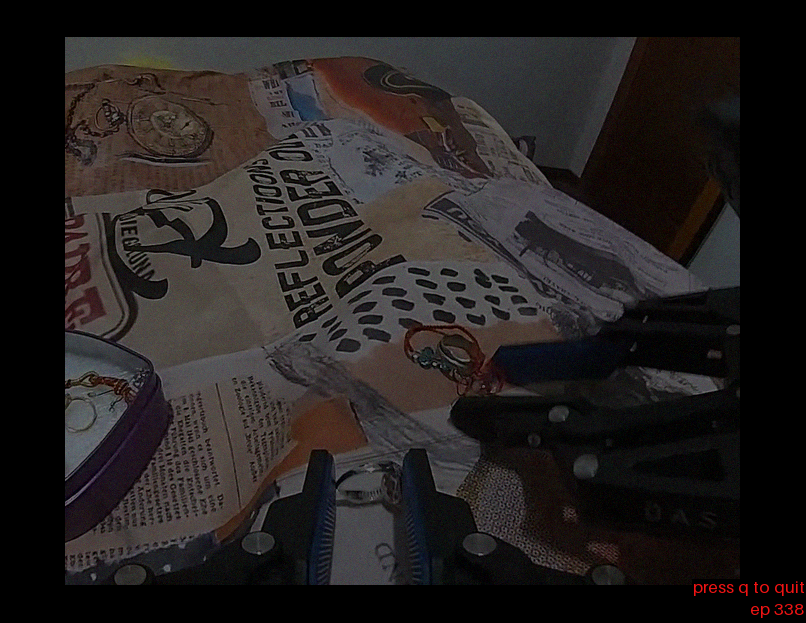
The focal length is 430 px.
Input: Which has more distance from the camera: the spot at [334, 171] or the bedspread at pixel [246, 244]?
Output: The spot at [334, 171].
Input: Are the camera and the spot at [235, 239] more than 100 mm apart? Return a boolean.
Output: True
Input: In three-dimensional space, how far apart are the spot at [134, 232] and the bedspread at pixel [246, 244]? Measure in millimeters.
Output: Around 86 mm.
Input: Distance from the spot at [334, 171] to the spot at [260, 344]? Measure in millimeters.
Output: Around 205 mm.
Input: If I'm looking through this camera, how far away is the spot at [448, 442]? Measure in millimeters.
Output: Around 155 mm.
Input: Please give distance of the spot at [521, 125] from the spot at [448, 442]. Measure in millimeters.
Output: Around 2030 mm.
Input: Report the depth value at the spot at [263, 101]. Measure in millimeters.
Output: Around 646 mm.
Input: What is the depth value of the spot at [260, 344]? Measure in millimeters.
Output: Around 220 mm.
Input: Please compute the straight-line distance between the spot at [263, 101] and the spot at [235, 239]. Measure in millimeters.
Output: Around 514 mm.
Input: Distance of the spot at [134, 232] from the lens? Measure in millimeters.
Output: Around 253 mm.
